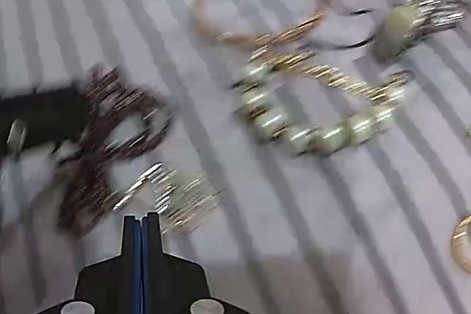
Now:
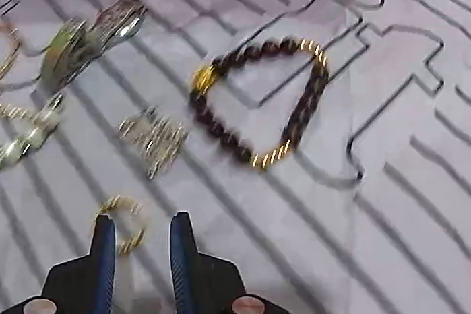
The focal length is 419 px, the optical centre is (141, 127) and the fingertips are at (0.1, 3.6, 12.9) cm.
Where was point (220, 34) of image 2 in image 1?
out of view
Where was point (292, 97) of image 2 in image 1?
out of view
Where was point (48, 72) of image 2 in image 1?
[389, 41]
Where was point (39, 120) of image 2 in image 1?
[387, 99]
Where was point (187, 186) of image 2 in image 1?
out of view
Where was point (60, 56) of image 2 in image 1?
[412, 27]
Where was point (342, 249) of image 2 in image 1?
out of view
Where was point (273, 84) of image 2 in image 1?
out of view
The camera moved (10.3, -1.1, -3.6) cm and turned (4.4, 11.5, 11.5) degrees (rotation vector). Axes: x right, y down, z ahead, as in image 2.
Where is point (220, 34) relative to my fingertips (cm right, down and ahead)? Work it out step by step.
Same point in image 1: out of view, so can't triangulate
Depth by eye ~ 19.1 cm
Right of the camera ~ 3.7 cm
Down from the camera ~ -4.4 cm
From the fingertips = (right, down, depth) - fingertips = (3.7, -4.4, 19.1) - (0.1, 3.6, 12.9) = (3.6, -8.0, 6.2) cm
Between the fingers? no
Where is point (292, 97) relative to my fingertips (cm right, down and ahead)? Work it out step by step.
Same point in image 1: out of view, so can't triangulate
Depth by eye ~ 16.5 cm
Right of the camera ~ 6.2 cm
Down from the camera ~ -1.3 cm
From the fingertips = (right, down, depth) - fingertips = (6.2, -1.3, 16.5) - (0.1, 3.6, 12.9) = (6.1, -4.9, 3.6) cm
Between the fingers? no
